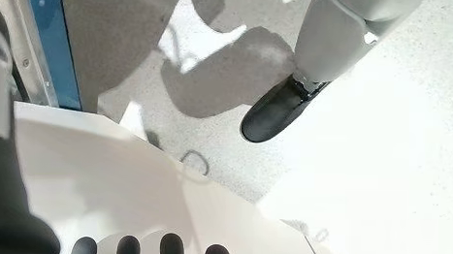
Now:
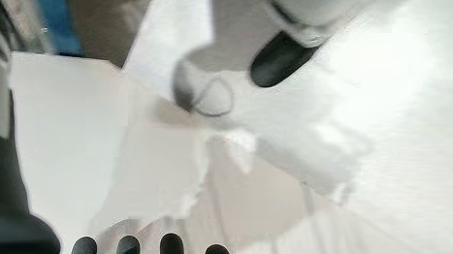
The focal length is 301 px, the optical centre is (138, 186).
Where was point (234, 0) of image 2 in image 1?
[225, 66]
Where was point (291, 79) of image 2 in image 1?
[284, 137]
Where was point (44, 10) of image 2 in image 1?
[49, 65]
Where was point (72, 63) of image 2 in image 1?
[73, 115]
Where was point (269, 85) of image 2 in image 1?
[263, 142]
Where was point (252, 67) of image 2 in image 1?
[243, 123]
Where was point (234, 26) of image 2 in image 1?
[226, 88]
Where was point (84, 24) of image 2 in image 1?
[84, 84]
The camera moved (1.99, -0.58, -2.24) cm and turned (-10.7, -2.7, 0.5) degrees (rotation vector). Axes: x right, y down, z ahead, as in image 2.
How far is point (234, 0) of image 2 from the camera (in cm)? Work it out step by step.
Same point in image 1: (225, 66)
Lens distortion: too large to triangulate
Depth ~ 51.4 cm
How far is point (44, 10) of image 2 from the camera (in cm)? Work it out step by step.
Same point in image 1: (49, 65)
Lens distortion: too large to triangulate
Depth ~ 38.8 cm
